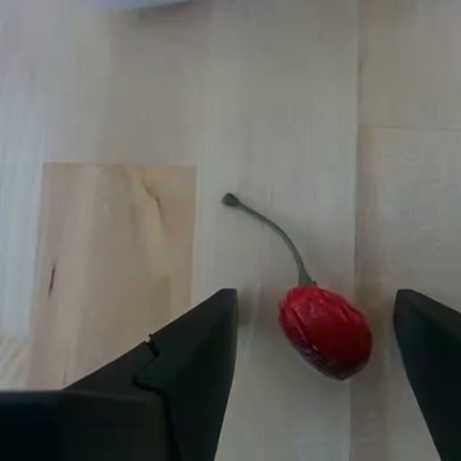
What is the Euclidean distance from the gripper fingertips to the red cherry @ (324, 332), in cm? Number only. 1.5
